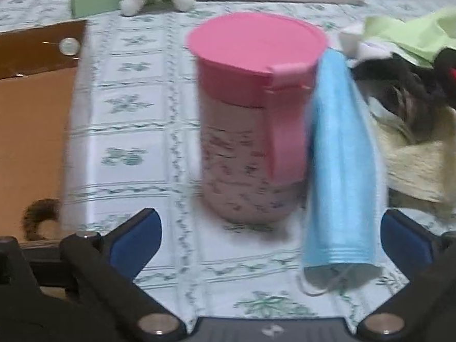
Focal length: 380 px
(1) If the arm was aimed at the blue mask but stopped at the pink cup, on which side of its target did it miss, left or right?
Solution: Left.
(2) If the camera pans left, does the blue mask leave the frame earlier or later than whatever is at the centre right now?
Solution: Earlier.
